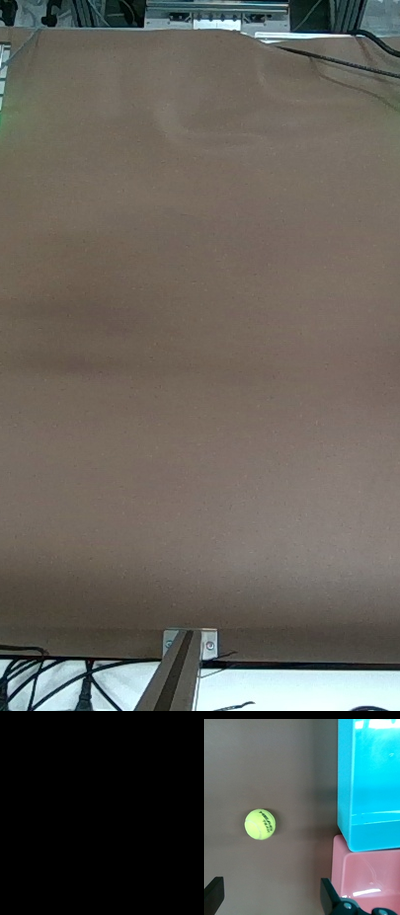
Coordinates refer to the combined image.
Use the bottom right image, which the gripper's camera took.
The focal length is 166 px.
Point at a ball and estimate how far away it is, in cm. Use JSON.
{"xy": [260, 824], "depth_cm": 32.8}
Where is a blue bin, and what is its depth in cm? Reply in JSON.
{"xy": [377, 834], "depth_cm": 35.2}
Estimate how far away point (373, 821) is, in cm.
39.7
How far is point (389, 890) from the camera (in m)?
0.465
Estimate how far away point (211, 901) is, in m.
0.123
